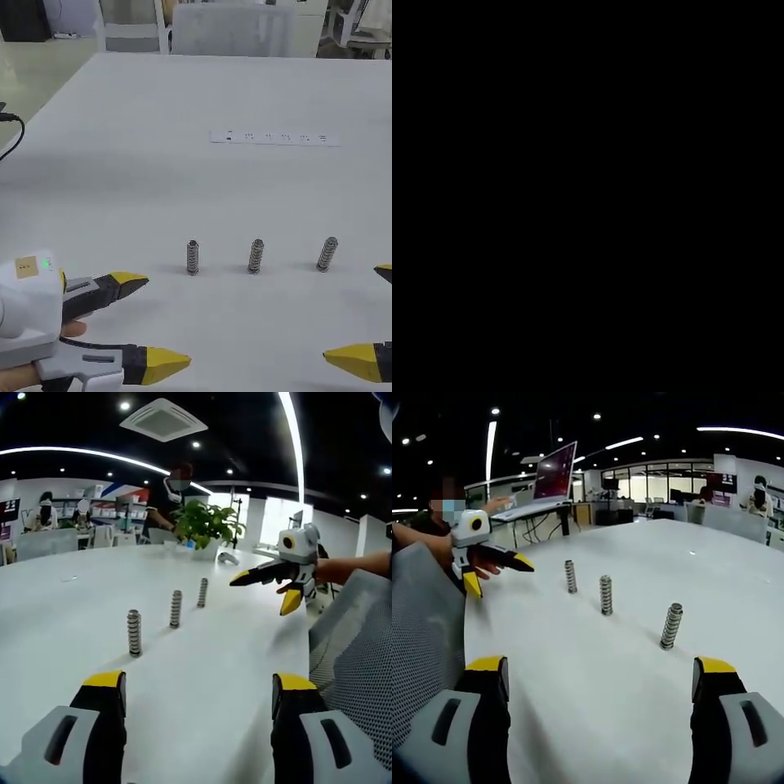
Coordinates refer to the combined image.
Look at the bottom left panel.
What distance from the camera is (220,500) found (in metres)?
5.25

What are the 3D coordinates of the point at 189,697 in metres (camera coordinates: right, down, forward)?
(-0.008, 0.105, 0.142)

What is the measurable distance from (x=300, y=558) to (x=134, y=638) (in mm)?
307

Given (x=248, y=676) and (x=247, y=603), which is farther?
(x=247, y=603)

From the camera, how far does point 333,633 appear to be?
0.23 m

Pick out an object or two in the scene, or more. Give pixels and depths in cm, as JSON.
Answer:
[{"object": "potted plant", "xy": [206, 522], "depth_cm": 81.5}]

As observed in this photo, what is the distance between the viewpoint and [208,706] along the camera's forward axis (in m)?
0.13

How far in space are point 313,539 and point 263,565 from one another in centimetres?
11.7

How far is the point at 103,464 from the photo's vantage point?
3.59 m

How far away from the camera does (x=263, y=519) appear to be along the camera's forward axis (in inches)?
185.88

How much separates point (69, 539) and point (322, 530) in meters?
5.50

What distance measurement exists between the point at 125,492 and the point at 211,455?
2698 millimetres

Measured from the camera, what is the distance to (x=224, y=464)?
371.0cm

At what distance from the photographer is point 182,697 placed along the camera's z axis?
0.14 m

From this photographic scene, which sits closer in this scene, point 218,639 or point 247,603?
point 218,639

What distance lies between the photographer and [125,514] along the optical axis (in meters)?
3.72

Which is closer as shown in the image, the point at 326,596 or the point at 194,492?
the point at 326,596

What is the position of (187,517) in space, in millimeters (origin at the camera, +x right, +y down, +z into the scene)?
(-46, -355, 827)
